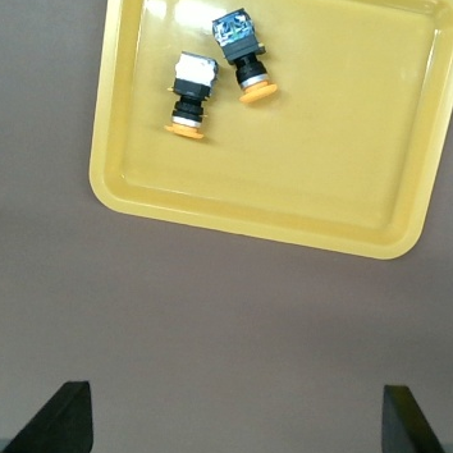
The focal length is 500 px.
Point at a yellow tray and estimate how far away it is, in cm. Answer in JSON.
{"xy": [326, 165], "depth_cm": 51.0}
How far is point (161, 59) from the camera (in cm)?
48.8
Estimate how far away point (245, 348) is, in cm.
55.1
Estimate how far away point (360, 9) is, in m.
0.48
